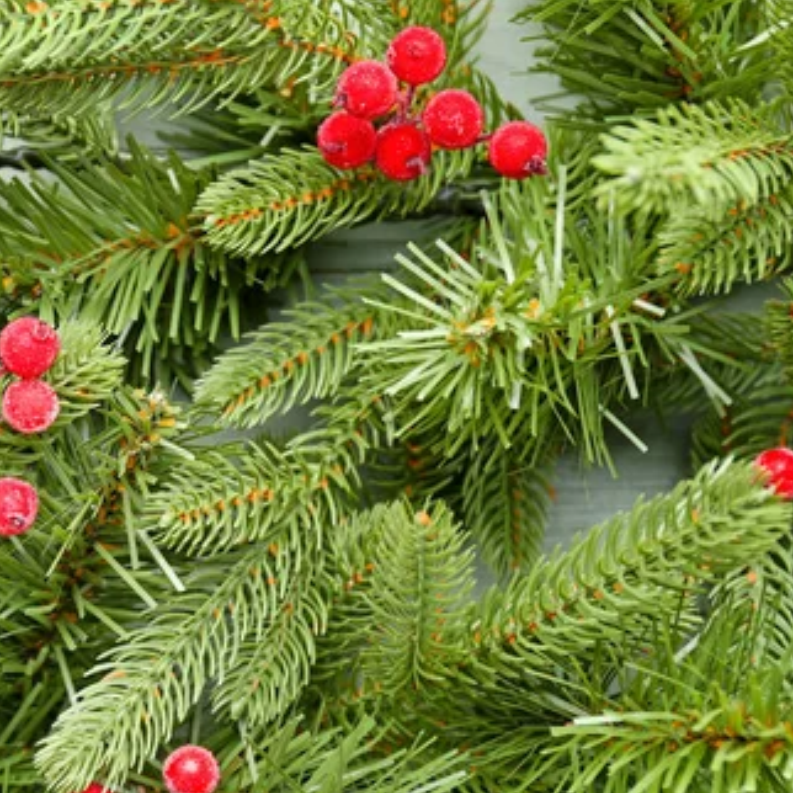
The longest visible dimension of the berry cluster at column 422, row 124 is 4.8 centimetres.
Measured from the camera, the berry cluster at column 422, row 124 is 53.1 centimetres away.
